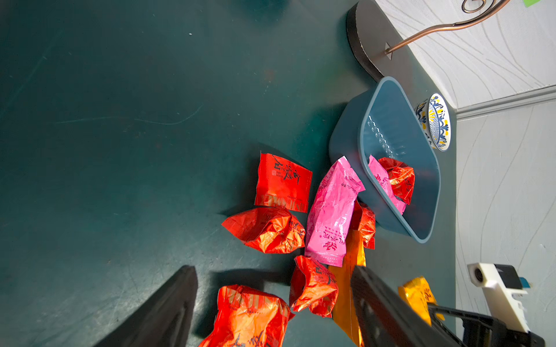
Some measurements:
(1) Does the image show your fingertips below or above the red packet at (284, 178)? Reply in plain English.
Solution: The fingertips appear below the red packet at (284, 178) in the image.
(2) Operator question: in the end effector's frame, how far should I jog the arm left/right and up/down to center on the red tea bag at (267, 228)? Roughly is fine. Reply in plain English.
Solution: The alignment correction needed for the red tea bag at (267, 228) in the gripper's own frame is 1 centimeter to the left and 4 centimeters down.
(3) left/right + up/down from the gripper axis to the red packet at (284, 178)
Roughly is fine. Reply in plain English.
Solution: The sideways and vertical offset from the gripper's axis to the red packet at (284, 178) is 1 centimeter right and 2 centimeters down.
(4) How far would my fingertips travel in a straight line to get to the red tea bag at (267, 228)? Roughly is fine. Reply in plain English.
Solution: Distance is 8 centimeters.
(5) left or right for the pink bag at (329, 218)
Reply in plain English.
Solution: That's right.
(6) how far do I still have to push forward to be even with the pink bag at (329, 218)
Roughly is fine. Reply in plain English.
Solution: The pink bag at (329, 218) is 12 centimeters ahead.
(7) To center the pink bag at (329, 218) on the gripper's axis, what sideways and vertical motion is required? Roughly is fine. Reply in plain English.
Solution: The alignment correction needed for the pink bag at (329, 218) in gripper coordinates is 6 centimeters right and 7 centimeters down.
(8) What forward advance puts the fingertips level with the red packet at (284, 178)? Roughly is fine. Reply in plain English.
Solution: About 13 centimeters, forward only.
